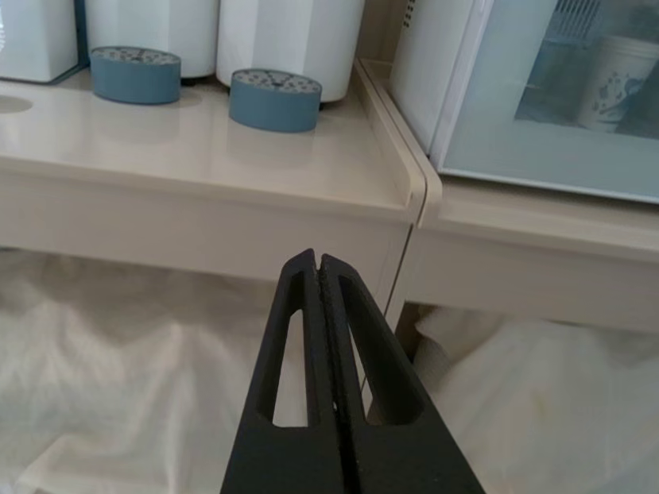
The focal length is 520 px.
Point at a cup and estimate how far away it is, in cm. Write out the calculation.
Pixel: (618, 82)
Edges: (591, 68), (636, 93)
Span in pixels = sqrt((636 - 591)^2 + (93 - 68)^2) = 51 px
Physical span ≈ 6.3 cm
Distance from the camera = focal length * physical span / span in pixels = 520 * 6.3 / 51 = 64.2 cm
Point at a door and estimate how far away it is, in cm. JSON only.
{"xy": [558, 163], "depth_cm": 55.8}
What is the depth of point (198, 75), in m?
0.784
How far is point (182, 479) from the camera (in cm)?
76.6
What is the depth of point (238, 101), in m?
0.658
